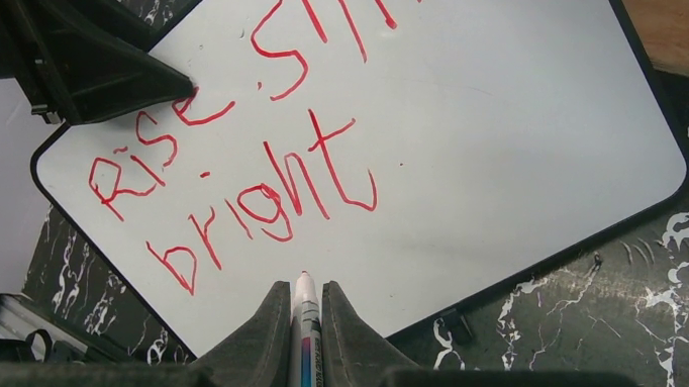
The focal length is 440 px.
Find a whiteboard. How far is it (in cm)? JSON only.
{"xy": [465, 119], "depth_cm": 29.8}
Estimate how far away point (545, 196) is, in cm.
30.4
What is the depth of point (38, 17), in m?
0.24
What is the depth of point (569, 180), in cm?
29.8
